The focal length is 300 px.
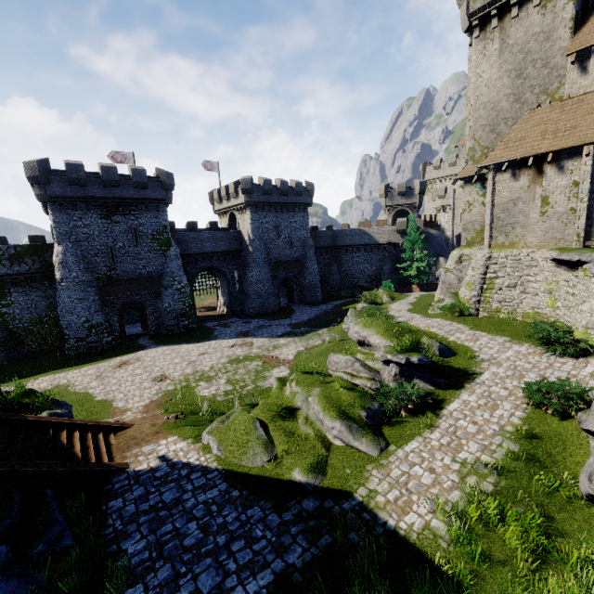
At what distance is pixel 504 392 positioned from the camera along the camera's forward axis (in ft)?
37.4

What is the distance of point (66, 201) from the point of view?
2661 centimetres

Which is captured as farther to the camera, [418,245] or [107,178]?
[418,245]

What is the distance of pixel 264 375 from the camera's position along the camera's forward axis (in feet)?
65.6

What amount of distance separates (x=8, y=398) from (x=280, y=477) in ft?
38.1

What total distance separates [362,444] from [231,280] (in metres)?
34.1

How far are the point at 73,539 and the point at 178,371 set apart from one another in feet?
49.0

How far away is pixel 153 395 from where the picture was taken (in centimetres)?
1817

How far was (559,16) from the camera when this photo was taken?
18625 mm

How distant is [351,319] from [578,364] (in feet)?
47.4

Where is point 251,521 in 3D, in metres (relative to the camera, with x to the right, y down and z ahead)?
(-1.13, 5.60, 7.43)

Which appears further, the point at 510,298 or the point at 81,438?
the point at 510,298

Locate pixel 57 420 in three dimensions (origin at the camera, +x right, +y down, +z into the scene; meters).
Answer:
(-8.63, 4.46, 10.69)

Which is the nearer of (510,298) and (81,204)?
(510,298)

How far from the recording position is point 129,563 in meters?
6.57

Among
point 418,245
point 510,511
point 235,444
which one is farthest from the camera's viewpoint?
point 418,245

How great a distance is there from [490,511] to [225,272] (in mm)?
36867

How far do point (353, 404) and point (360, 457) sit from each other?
1.87 metres

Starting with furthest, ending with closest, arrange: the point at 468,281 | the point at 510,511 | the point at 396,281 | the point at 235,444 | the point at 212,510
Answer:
the point at 396,281 > the point at 468,281 > the point at 235,444 > the point at 212,510 > the point at 510,511

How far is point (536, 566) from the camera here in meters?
6.05

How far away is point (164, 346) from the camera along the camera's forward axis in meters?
27.9

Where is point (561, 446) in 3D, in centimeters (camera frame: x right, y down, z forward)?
(776, 440, 873)

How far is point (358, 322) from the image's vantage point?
18.8 m
